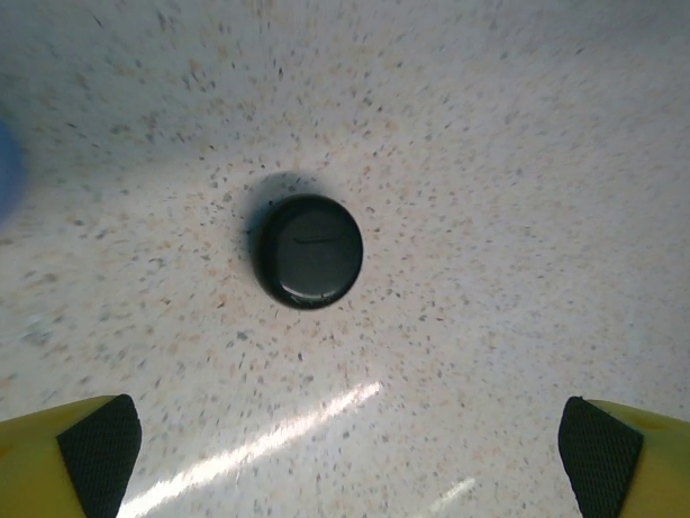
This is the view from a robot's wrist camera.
Query: I'm trying to tell which is farther from the camera, the spot at pixel (515, 220) or the spot at pixel (583, 334). Reply in plain English.
Result: Between the spot at pixel (515, 220) and the spot at pixel (583, 334), the one lying at greater depth is the spot at pixel (583, 334).
Query: depth check: the spot at pixel (156, 98) vs the spot at pixel (398, 461), which is farther
Reply in plain English.
Result: Of the spot at pixel (156, 98) and the spot at pixel (398, 461), the one with the larger depth is the spot at pixel (398, 461).
Query: Find out if the spot at pixel (395, 400) is farther than 30 centimeters from the camera
Answer yes or no.
Result: No.
Query: Can you tell me whether the spot at pixel (220, 318) or the spot at pixel (475, 154) is closer to the camera? Reply in plain English.
Result: The nearer to the camera, of the spot at pixel (220, 318) and the spot at pixel (475, 154), is the spot at pixel (220, 318).
Query: distance the spot at pixel (515, 220) and the spot at pixel (475, 154)
Reply in plain English.
Result: Measured in 3D, the distance from the spot at pixel (515, 220) to the spot at pixel (475, 154) is 5.0 centimeters.
